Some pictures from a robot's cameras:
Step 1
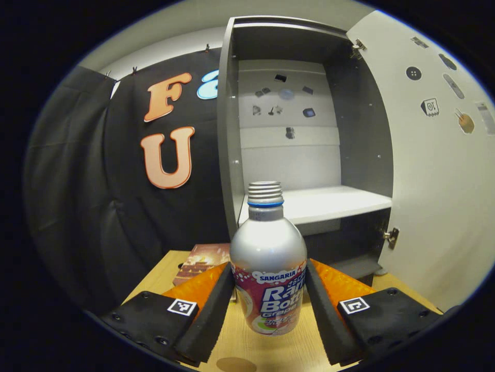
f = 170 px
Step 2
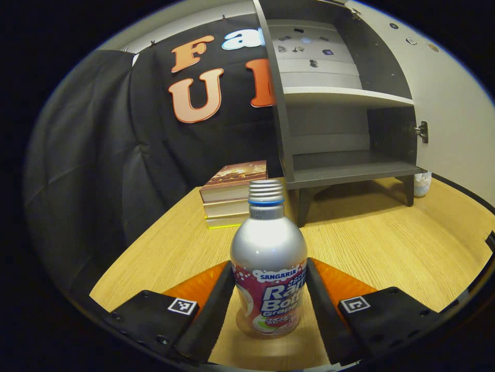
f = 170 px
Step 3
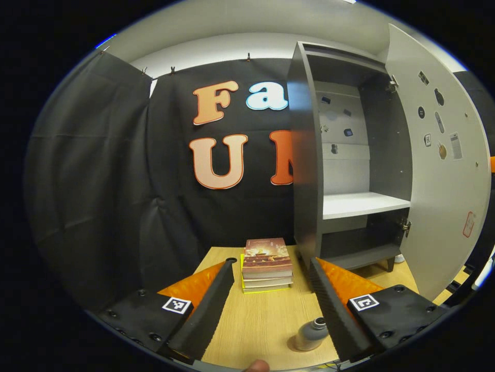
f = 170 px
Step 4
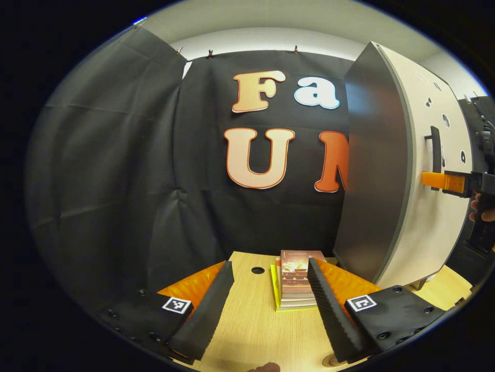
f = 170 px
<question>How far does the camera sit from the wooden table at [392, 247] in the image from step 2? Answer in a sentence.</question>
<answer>The picture puts the wooden table at [392, 247] in the image from step 2 at a depth of 21.5 centimeters.</answer>
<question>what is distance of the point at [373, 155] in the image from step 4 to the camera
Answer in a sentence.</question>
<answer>The distance from the camera to the point at [373, 155] in the image from step 4 comes out to 35.7 centimeters.</answer>
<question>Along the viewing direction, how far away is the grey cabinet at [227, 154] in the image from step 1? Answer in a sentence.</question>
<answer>Measured from the camera, the grey cabinet at [227, 154] in the image from step 1 is 25.5 centimeters away.</answer>
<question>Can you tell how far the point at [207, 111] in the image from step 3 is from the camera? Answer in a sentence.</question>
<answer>In camera coordinates, the point at [207, 111] in the image from step 3 has a depth of 89.5 centimeters.</answer>
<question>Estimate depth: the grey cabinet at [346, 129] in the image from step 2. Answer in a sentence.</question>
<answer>The distance between the lens and the grey cabinet at [346, 129] in the image from step 2 is 49.4 centimeters.</answer>
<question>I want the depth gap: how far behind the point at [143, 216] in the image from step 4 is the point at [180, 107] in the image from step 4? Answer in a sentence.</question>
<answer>Measured from the camera, the point at [180, 107] in the image from step 4 sits behind the point at [143, 216] in the image from step 4 by 14.3 centimeters.</answer>
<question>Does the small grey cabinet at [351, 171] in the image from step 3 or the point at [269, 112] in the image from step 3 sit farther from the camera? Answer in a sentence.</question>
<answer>As for the small grey cabinet at [351, 171] in the image from step 3 and the point at [269, 112] in the image from step 3, the farther away is the point at [269, 112] in the image from step 3.</answer>
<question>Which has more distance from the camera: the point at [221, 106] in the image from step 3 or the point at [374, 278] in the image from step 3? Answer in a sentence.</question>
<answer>For the point at [374, 278] in the image from step 3 versus the point at [221, 106] in the image from step 3, the deeper object is the point at [221, 106] in the image from step 3.</answer>
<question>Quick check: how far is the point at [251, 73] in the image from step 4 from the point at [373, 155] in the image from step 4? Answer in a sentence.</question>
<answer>Measured point to point, the point at [251, 73] in the image from step 4 and the point at [373, 155] in the image from step 4 are 83.9 centimeters apart.</answer>
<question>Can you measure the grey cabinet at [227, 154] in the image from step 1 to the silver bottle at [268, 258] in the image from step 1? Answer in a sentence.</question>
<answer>Taking depth into account, the grey cabinet at [227, 154] in the image from step 1 and the silver bottle at [268, 258] in the image from step 1 are 19.6 centimeters apart.</answer>
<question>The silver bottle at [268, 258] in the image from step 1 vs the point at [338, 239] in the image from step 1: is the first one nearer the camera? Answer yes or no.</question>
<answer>yes</answer>
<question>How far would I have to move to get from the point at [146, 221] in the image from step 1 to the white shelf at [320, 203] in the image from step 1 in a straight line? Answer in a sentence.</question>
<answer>The real-world distance between the point at [146, 221] in the image from step 1 and the white shelf at [320, 203] in the image from step 1 is approximately 98.7 centimeters.</answer>
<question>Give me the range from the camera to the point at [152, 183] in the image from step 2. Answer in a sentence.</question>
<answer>The camera sees the point at [152, 183] in the image from step 2 at a depth of 89.7 centimeters.</answer>
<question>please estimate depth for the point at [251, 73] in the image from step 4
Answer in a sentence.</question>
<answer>From where the picture was taken, the point at [251, 73] in the image from step 4 is about 76.2 centimeters away.</answer>
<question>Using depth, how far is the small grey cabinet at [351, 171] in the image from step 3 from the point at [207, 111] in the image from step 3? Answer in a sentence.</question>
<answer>Between the small grey cabinet at [351, 171] in the image from step 3 and the point at [207, 111] in the image from step 3, the distance is 88.3 centimeters.</answer>
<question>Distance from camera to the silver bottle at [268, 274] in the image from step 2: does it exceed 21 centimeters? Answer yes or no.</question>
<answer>no</answer>
